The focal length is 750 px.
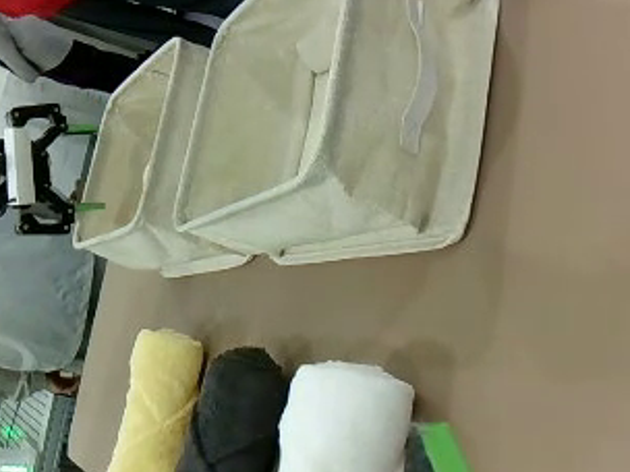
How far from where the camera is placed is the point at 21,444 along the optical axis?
7.032 feet

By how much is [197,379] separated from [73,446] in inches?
19.62

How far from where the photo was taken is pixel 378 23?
1.651ft

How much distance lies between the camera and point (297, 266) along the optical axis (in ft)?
2.34

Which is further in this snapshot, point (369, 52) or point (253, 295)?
point (253, 295)

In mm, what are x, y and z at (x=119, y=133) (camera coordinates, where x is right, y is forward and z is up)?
(-264, 995, 141)

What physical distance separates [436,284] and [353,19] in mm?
194

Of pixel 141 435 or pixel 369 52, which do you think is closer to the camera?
pixel 369 52

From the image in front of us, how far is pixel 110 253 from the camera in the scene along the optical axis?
90.9cm

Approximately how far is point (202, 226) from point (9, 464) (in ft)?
5.67

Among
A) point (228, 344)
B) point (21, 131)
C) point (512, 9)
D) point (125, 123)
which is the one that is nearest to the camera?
point (512, 9)

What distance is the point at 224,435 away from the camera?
24.15 inches

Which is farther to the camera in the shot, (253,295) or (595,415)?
(253,295)

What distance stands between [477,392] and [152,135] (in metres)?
0.66

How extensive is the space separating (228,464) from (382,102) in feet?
1.06

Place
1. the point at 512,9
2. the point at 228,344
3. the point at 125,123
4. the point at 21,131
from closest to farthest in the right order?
the point at 512,9
the point at 21,131
the point at 228,344
the point at 125,123

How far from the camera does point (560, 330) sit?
43.0 cm

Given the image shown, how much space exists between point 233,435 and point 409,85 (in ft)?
1.04

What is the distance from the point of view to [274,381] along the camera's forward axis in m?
0.63

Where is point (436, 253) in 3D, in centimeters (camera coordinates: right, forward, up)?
(8.9, 54.7, -1.3)

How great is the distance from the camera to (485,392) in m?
0.47

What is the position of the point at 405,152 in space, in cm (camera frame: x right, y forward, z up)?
(6.1, 50.2, 5.6)

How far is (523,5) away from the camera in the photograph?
0.53m
